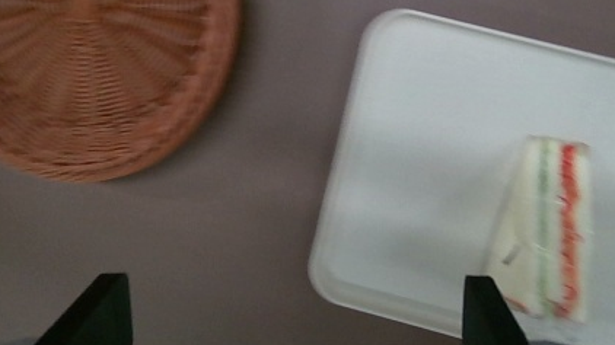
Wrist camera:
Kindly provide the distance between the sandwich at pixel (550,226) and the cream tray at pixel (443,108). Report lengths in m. 0.128 metres
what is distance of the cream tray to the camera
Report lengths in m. 0.476 metres
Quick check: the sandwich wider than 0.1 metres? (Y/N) N
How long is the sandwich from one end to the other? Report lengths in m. 0.153 metres
